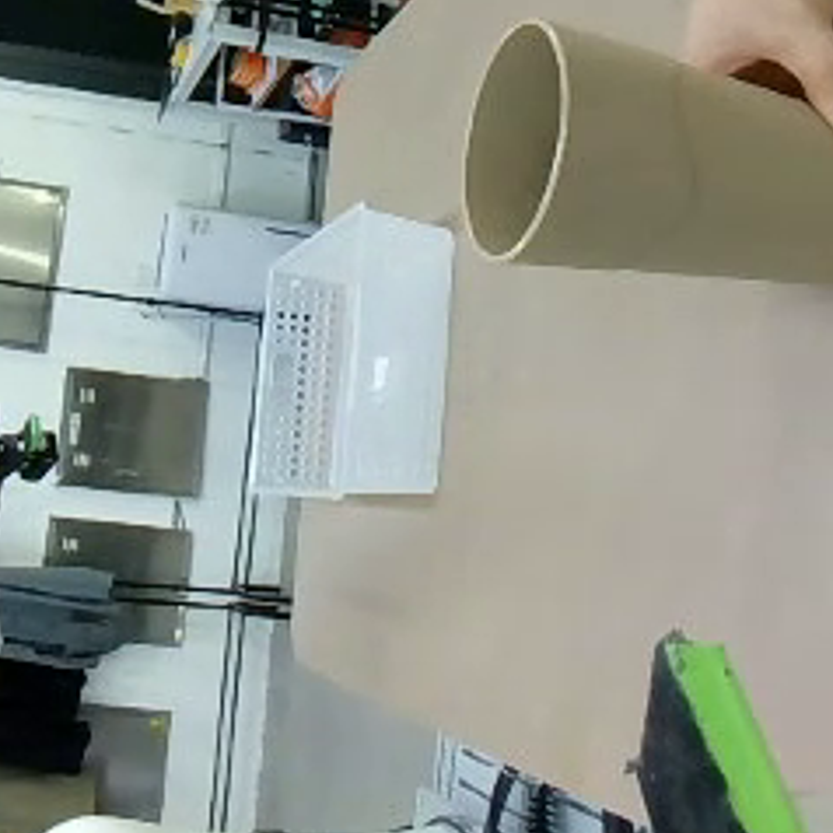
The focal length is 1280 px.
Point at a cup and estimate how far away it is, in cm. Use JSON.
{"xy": [680, 152], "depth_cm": 40.5}
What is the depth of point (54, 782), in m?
3.785
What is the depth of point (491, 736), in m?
0.737
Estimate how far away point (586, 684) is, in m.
0.633
